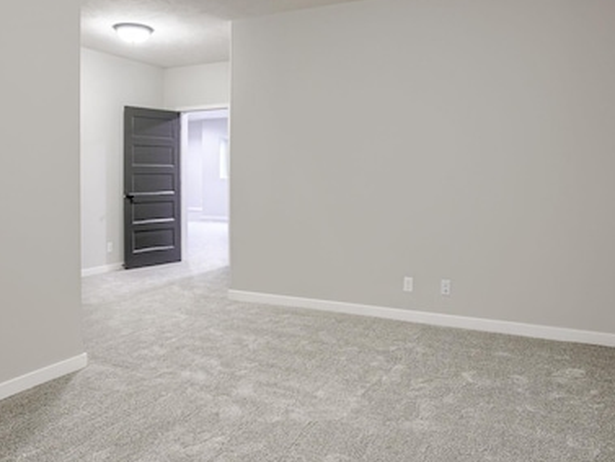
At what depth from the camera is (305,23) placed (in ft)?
15.2

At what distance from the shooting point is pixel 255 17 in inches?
191

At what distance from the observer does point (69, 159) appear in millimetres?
3190

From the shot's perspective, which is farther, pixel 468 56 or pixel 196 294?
pixel 196 294

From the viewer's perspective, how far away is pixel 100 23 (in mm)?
5058

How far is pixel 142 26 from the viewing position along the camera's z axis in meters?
5.09

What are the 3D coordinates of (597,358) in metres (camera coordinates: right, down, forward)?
(1.96, 0.85, 3.48)

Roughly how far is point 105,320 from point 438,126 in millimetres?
3266

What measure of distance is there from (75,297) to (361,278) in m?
2.36

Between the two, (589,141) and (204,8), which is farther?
(204,8)

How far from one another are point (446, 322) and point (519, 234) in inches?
37.1

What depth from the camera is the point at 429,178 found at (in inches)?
167

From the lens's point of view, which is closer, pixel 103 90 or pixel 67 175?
pixel 67 175

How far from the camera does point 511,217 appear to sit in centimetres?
398

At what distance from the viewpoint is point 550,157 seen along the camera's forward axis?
381 cm

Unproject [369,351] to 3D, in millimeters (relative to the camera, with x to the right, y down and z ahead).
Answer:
(437, 841, 3643)

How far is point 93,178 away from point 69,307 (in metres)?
3.63

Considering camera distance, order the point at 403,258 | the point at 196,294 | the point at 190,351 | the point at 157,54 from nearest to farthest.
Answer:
the point at 190,351 < the point at 403,258 < the point at 196,294 < the point at 157,54

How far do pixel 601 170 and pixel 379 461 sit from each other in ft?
8.90

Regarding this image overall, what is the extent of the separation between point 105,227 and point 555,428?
18.9 feet

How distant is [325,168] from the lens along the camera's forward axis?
4679 mm

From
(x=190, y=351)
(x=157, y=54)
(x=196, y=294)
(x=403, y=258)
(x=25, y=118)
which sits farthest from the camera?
(x=157, y=54)

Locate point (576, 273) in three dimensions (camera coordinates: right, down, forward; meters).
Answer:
(2.01, 0.31, 3.81)
